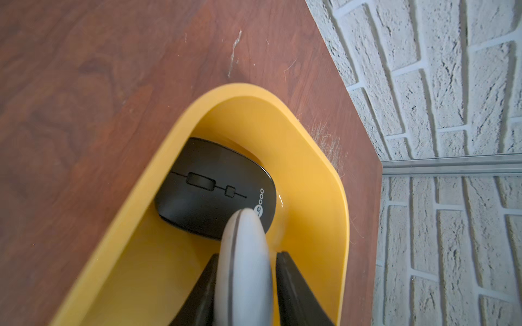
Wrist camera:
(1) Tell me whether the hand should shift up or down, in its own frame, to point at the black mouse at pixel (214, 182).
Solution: up
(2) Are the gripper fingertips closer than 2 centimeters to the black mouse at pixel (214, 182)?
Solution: no
